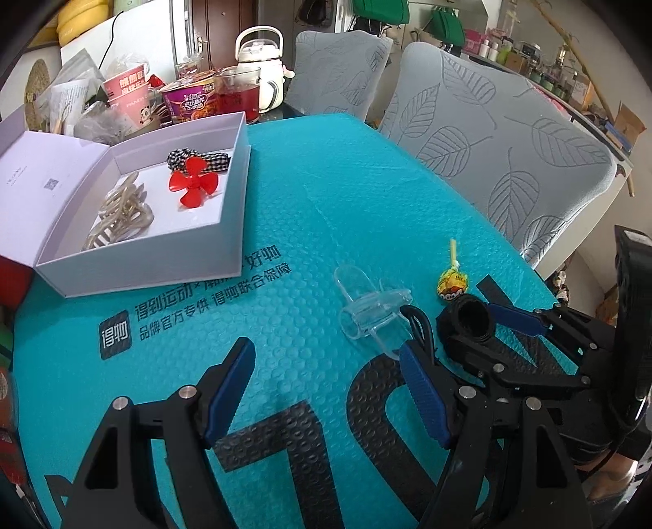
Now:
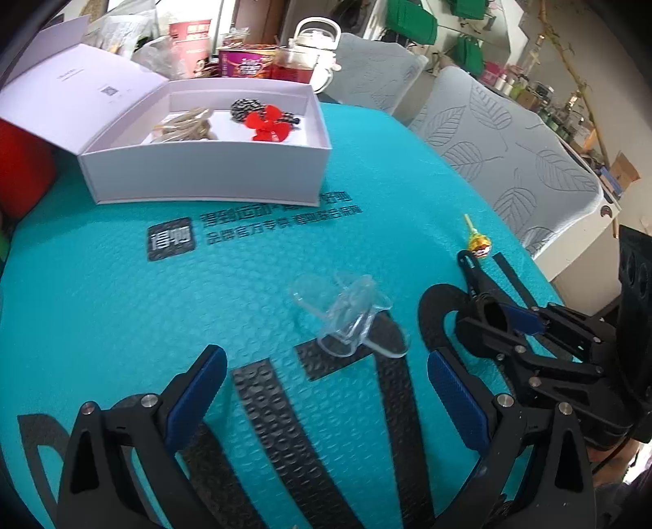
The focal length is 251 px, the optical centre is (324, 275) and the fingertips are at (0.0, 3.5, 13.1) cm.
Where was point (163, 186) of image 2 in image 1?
[102, 282]
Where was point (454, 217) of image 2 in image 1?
[422, 240]
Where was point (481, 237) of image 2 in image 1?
[453, 276]
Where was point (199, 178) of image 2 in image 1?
[123, 273]
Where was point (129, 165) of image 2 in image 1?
[73, 269]
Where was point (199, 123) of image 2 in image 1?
[121, 204]
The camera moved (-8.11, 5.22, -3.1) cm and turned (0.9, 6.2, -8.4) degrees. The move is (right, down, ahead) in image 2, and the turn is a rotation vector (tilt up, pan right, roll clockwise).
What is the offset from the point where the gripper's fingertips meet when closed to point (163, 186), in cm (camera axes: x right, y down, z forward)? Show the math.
In image 1: (102, 282)
Lens distortion: too large to triangulate
Depth by eye ≈ 16.6 cm
Right of the camera ≈ -13.4 cm
Down from the camera ≈ -7.3 cm
Offset = (right, down, depth) - fingertips = (-13.4, -7.3, 16.6) - (0.0, 3.5, 13.1) = (-13.4, -10.8, 3.5) cm
Would closing now pinch that exact spot? no
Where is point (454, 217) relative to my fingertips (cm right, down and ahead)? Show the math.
In image 1: (422, 240)
Lens distortion: too large to triangulate
Depth by eye ≈ 26.4 cm
Right of the camera ≈ 15.4 cm
Down from the camera ≈ -6.9 cm
Offset = (right, down, depth) - fingertips = (15.4, -6.9, 26.4) - (0.0, 3.5, 13.1) = (15.4, -10.4, 13.3) cm
Would closing now pinch that exact spot? no
